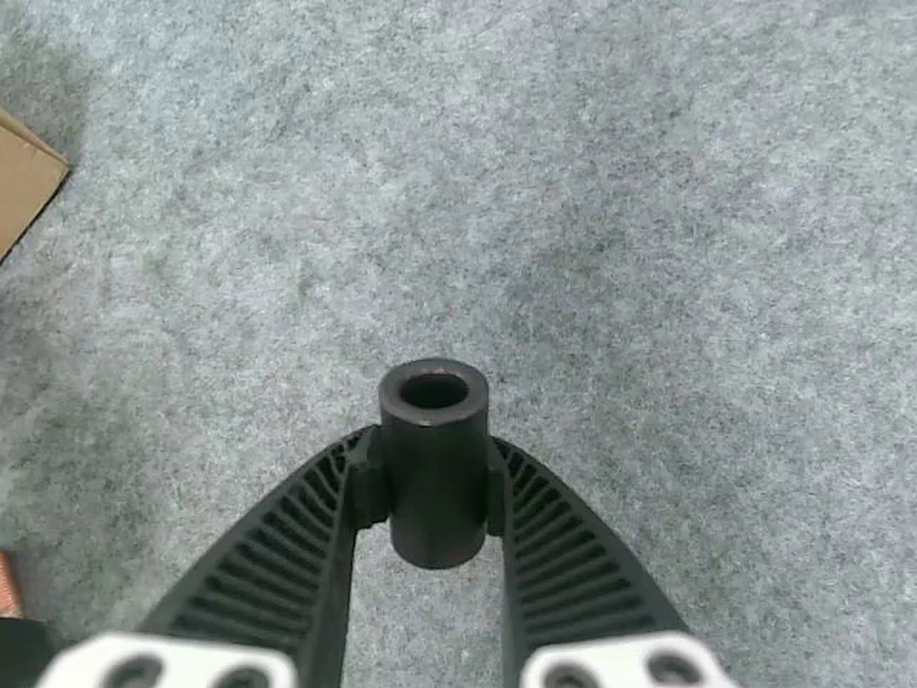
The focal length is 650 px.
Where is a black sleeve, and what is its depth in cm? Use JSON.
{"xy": [431, 459], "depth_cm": 11.5}
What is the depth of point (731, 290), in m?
0.212
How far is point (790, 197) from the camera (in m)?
0.215
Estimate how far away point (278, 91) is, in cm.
26.7
